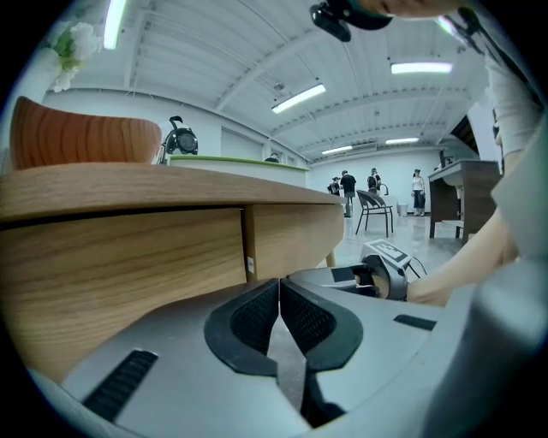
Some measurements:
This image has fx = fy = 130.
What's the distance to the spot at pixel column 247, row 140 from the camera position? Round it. About 331 cm.
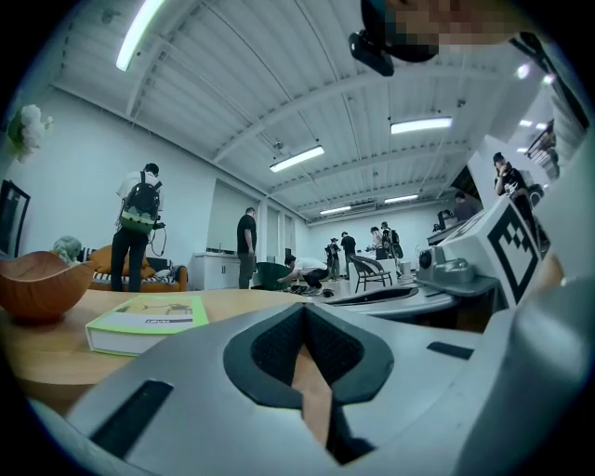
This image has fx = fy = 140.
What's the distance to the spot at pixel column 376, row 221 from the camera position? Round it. About 506 cm.
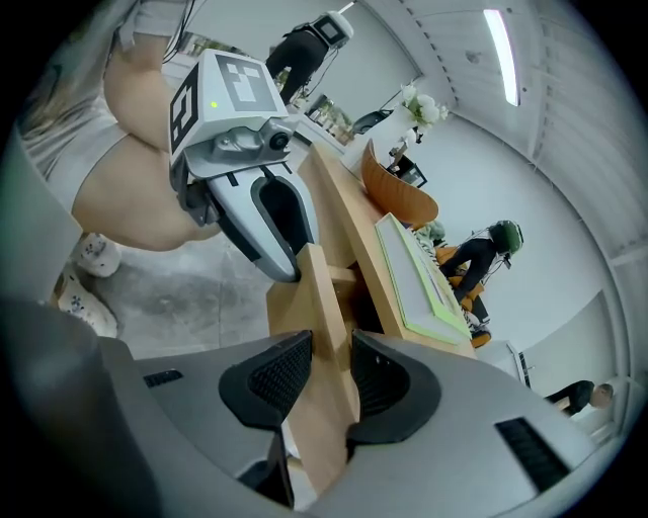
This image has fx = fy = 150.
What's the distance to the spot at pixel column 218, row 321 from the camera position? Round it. About 37 cm.
